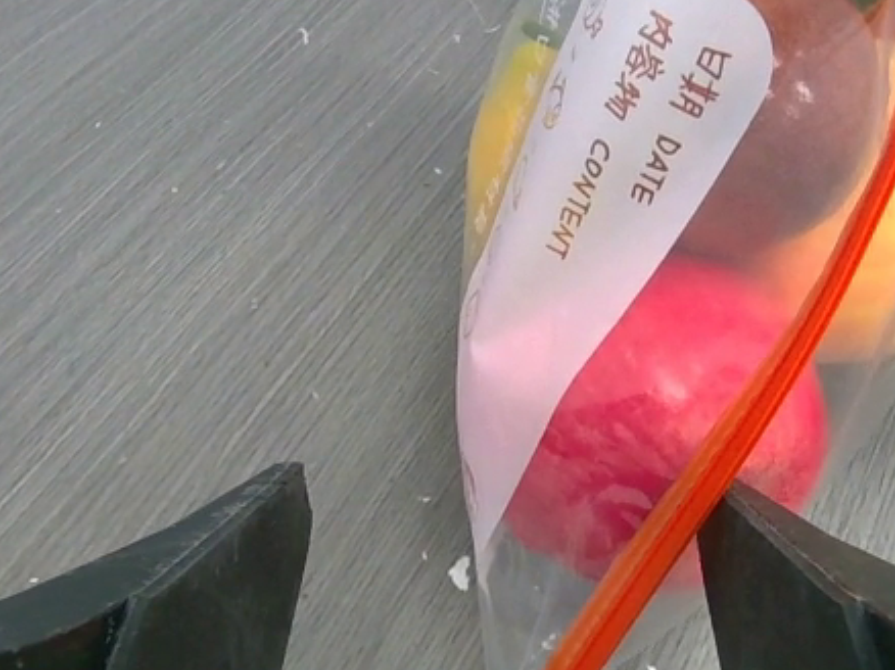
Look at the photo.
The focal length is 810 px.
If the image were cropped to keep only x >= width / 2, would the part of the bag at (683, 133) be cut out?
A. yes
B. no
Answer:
B
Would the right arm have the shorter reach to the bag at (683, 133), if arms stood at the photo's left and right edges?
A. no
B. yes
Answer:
B
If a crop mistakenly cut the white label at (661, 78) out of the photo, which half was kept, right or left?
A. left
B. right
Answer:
A
